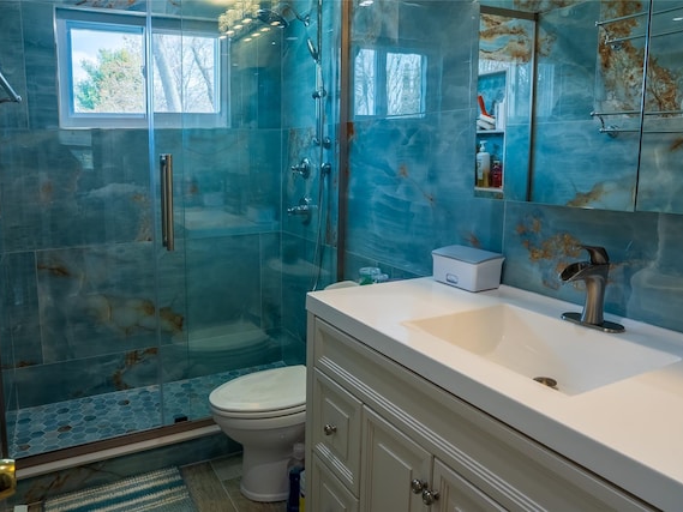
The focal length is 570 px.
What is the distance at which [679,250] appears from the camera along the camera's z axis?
1.20 metres

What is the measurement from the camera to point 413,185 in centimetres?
207

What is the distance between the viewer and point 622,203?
1.31 metres

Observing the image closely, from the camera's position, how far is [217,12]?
2522 millimetres

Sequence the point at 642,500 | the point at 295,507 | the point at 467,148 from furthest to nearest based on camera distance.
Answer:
1. the point at 295,507
2. the point at 467,148
3. the point at 642,500

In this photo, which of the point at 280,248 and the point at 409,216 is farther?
the point at 280,248

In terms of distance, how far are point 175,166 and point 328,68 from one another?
32.2 inches

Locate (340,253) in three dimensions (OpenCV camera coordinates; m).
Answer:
(0.00, -0.01, 2.63)

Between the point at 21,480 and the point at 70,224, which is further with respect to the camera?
the point at 70,224

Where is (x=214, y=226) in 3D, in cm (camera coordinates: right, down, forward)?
(-59, -14, 266)

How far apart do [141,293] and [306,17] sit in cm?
165

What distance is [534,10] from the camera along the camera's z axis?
154 cm

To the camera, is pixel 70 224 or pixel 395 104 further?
pixel 70 224

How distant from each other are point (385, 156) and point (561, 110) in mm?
884

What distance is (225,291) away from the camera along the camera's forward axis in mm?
2743

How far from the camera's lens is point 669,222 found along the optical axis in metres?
1.22

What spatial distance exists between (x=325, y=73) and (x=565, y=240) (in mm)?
1559

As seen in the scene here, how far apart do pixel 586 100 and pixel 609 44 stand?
0.13 meters

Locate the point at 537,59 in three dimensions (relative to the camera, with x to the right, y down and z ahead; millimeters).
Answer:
(523, -526, 1520)

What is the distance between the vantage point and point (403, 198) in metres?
2.13

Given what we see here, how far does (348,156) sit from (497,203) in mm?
998

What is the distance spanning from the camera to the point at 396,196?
218 centimetres

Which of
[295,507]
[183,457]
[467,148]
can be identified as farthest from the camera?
[183,457]
